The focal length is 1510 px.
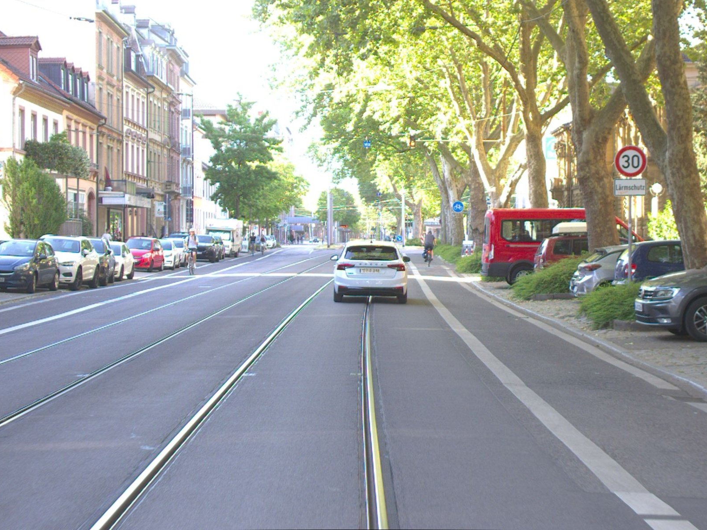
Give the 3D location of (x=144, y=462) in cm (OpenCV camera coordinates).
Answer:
(-142, 133, 1027)

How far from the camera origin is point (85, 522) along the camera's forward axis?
27.1ft

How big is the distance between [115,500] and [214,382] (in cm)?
709

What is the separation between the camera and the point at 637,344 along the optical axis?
23.5 m

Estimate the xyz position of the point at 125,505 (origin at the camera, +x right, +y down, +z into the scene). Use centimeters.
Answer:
(-131, 137, 870)

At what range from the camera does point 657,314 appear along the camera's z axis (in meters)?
24.1

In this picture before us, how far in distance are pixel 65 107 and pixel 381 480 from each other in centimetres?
6834

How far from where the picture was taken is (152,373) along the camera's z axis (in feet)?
55.8

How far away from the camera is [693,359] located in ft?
68.7

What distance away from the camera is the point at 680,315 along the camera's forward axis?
2353cm

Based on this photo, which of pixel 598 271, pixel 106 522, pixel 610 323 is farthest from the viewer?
pixel 598 271

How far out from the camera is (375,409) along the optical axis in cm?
1368

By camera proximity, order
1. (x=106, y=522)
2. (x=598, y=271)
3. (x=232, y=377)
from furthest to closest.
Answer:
(x=598, y=271), (x=232, y=377), (x=106, y=522)

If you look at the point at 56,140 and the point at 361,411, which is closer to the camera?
the point at 361,411

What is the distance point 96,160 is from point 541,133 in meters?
28.9

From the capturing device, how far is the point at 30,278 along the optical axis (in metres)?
41.2

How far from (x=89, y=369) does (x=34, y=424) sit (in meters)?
5.14

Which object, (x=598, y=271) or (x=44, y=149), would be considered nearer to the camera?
(x=598, y=271)

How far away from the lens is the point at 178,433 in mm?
11932

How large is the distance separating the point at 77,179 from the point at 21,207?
40.1 ft

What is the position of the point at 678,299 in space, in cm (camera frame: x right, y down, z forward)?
(509, 54, 2370)

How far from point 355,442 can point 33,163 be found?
5757 centimetres

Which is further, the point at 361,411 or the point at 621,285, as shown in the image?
the point at 621,285
